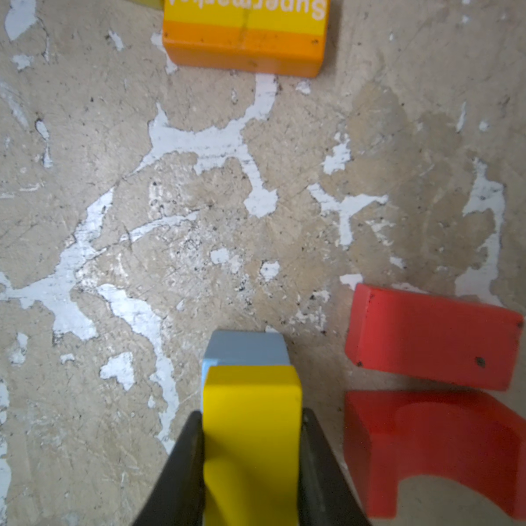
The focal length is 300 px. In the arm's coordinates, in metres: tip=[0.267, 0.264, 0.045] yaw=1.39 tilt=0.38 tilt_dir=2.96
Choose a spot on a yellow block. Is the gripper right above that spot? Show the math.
Yellow block: pixel (251, 396)
Where the gripper would land: (242, 430)
Offset right in the picture ≈ 0.003 m
Offset up in the picture ≈ 0.017 m
Picture right, in the arm's axes = (cos(yaw), sin(yaw)) = (cos(1.39), sin(1.39)) = (0.180, 0.984)
Picture up, in the arm's axes = (-sin(yaw), cos(yaw)) = (-0.984, 0.180)
Move = offset right × picture right + offset up × picture up = 0.003 × (0.180, 0.984) + 0.017 × (-0.984, 0.180) = (-0.016, 0.006) m
New position = tip + move = (0.267, 0.264) + (-0.016, 0.006) = (0.251, 0.270) m
Length of the move = √((-0.016)² + 0.006²) = 0.017 m
Lined up (within 0.02 m)? 0.017 < 0.02, so yes
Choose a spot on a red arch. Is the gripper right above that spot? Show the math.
Red arch: pixel (440, 437)
Where the gripper would land: (242, 430)
Offset right in the picture ≈ 0.080 m
Offset up in the picture ≈ -0.018 m
Picture right, in the arm's axes = (cos(yaw), sin(yaw)) = (cos(1.39), sin(1.39)) = (0.180, 0.984)
Picture up, in the arm's axes = (-sin(yaw), cos(yaw)) = (-0.984, 0.180)
Move = offset right × picture right + offset up × picture up = 0.080 × (0.180, 0.984) + (-0.018) × (-0.984, 0.180) = (0.032, 0.075) m
New position = tip + move = (0.267, 0.264) + (0.032, 0.075) = (0.299, 0.339) m
Length of the move = √(0.032² + 0.075²) = 0.082 m
Lined up (within 0.02 m)? 0.082 ≥ 0.02, so no
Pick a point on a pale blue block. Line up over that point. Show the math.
Pale blue block: pixel (243, 349)
Where the gripper would land: (242, 430)
Offset right in the picture ≈ 0.001 m
Offset up in the picture ≈ 0.019 m
Picture right, in the arm's axes = (cos(yaw), sin(yaw)) = (cos(1.39), sin(1.39)) = (0.180, 0.984)
Picture up, in the arm's axes = (-sin(yaw), cos(yaw)) = (-0.984, 0.180)
Move = offset right × picture right + offset up × picture up = 0.001 × (0.180, 0.984) + 0.019 × (-0.984, 0.180) = (-0.019, 0.004) m
New position = tip + move = (0.267, 0.264) + (-0.019, 0.004) = (0.248, 0.268) m
Length of the move = √((-0.019)² + 0.004²) = 0.019 m
Lined up to begin with (within 0.02 m)? 0.019 < 0.02, so yes
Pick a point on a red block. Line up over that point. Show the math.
Red block: pixel (434, 334)
Where the gripper would land: (242, 430)
Offset right in the picture ≈ 0.073 m
Offset up in the picture ≈ 0.023 m
Picture right, in the arm's axes = (cos(yaw), sin(yaw)) = (cos(1.39), sin(1.39)) = (0.180, 0.984)
Picture up, in the arm's axes = (-sin(yaw), cos(yaw)) = (-0.984, 0.180)
Move = offset right × picture right + offset up × picture up = 0.073 × (0.180, 0.984) + 0.023 × (-0.984, 0.180) = (-0.009, 0.076) m
New position = tip + move = (0.267, 0.264) + (-0.009, 0.076) = (0.258, 0.340) m
Length of the move = √((-0.009)² + 0.076²) = 0.077 m
Lined up to begin with (within 0.02 m)? 0.077 ≥ 0.02, so no
